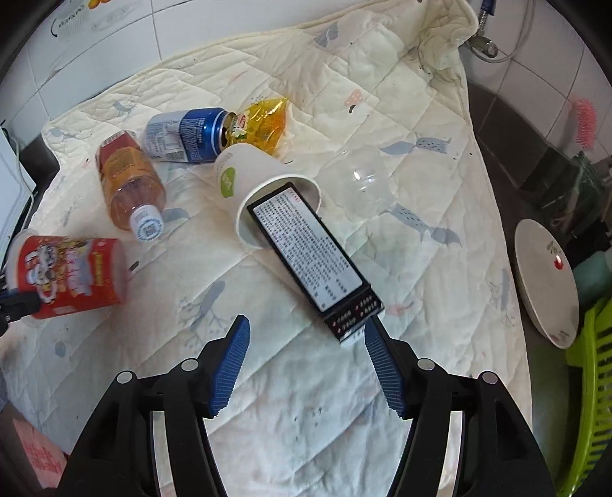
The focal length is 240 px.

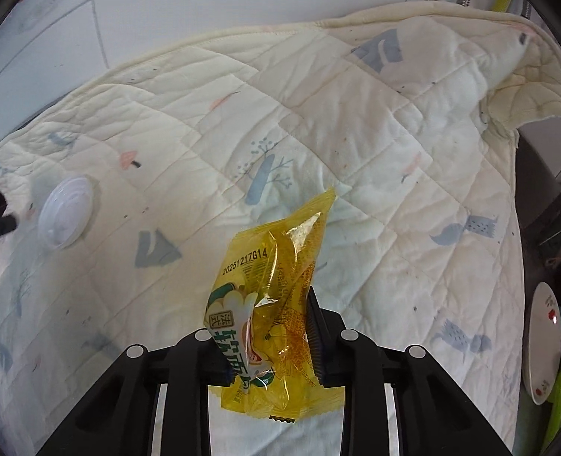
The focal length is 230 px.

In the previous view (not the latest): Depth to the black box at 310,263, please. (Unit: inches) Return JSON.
{"value_in": 6.7}

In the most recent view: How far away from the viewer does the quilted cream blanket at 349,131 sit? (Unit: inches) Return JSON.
{"value_in": 5.9}

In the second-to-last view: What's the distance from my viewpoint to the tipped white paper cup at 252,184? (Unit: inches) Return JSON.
{"value_in": 5.6}

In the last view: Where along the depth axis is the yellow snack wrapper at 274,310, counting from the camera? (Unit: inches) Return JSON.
{"value_in": 3.7}

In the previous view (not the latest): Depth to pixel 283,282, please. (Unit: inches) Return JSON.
{"value_in": 7.3}

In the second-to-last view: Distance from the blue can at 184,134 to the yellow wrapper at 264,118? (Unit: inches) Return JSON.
{"value_in": 3.6}

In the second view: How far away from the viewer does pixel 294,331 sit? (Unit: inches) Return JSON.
{"value_in": 3.7}

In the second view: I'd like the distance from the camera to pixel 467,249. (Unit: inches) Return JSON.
{"value_in": 6.6}

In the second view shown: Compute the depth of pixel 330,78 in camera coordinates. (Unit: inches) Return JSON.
{"value_in": 5.9}

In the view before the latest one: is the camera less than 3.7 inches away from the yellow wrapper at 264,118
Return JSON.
{"value": false}

